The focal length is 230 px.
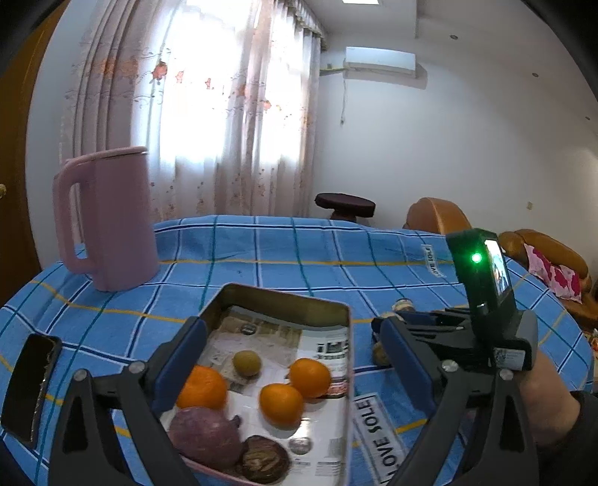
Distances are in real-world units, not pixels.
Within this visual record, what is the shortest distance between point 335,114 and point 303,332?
8.752ft

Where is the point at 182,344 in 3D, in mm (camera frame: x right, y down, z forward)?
(-47, 38, 85)

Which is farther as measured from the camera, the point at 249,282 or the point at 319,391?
the point at 249,282

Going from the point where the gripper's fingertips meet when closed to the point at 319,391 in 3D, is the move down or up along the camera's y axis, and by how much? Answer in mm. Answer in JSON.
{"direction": "down", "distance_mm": 80}

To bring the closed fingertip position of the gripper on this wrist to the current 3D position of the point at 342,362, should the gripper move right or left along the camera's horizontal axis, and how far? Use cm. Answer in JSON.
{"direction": "right", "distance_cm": 5.2}

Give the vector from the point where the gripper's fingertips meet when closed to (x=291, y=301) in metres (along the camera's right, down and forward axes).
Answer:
(-0.001, 0.017, 0.126)

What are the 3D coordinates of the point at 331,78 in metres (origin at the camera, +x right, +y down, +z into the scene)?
(0.459, -2.087, 2.072)

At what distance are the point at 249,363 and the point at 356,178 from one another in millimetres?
2570

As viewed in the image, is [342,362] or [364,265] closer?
[342,362]

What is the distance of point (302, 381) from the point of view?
0.170 m

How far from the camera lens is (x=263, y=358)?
218 millimetres

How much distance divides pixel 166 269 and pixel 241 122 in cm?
119.4

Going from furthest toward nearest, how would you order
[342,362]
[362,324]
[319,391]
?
[362,324] > [342,362] > [319,391]

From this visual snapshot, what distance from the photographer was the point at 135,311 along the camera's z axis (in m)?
0.244

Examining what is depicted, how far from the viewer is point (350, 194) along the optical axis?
2.517 m

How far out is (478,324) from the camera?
0.115 metres

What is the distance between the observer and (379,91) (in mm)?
1945

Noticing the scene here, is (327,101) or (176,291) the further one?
(327,101)

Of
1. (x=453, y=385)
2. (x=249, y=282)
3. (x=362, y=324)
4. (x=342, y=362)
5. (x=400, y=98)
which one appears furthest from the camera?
(x=400, y=98)

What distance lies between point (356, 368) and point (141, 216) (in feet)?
1.174

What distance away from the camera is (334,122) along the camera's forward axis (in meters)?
2.283

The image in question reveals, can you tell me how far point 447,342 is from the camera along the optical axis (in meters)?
0.125

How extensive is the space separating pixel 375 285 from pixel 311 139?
2.270 m

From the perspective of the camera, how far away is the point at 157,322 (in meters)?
0.237

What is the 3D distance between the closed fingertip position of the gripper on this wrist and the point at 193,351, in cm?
6.0

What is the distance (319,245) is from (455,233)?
0.310 meters

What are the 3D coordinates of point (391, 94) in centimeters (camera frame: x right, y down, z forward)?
(110.2, -179.6, 190.8)
